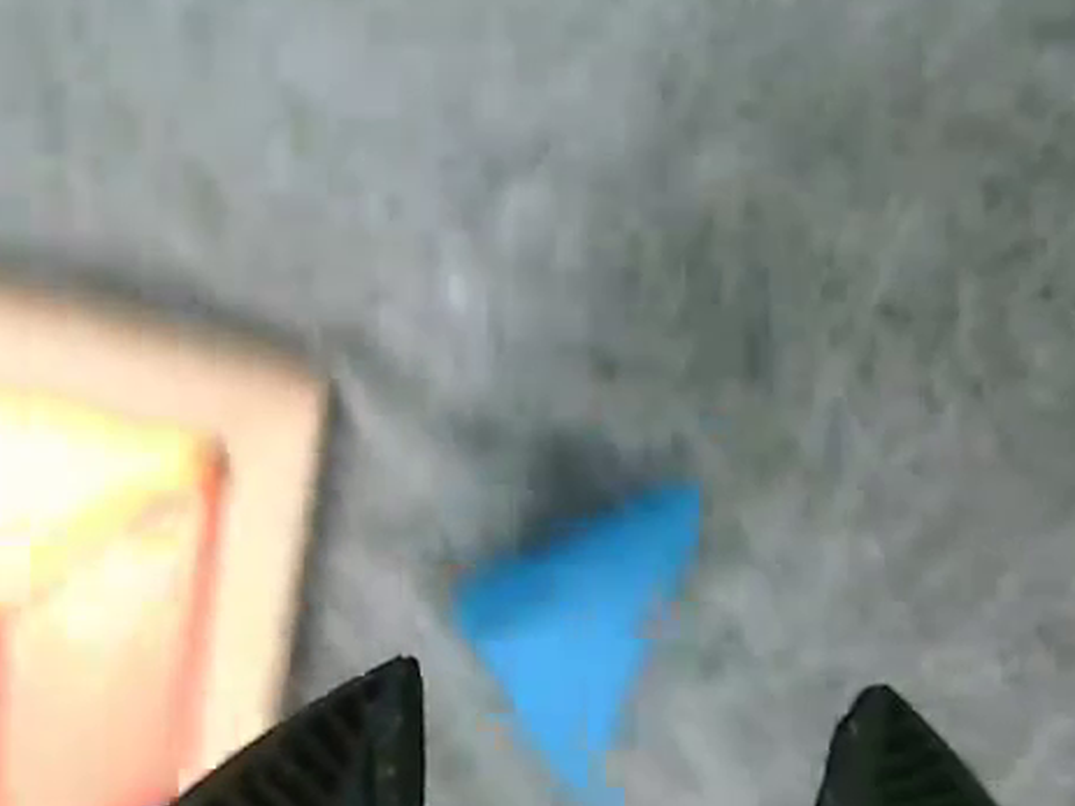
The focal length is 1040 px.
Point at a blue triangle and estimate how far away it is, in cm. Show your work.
Position in the image: (556, 619)
Edge pixels: (458, 599), (643, 652)
Size in the image = √((643 - 458)² + (652 - 599)²) = 192 px
Physical size ≈ 2.7 cm
Depth = focal length · physical size / size in the image = 1040 · 2.7 / 192 = 14.6 cm
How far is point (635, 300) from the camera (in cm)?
12.6
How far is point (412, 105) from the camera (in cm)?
11.8
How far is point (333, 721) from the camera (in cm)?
11.2
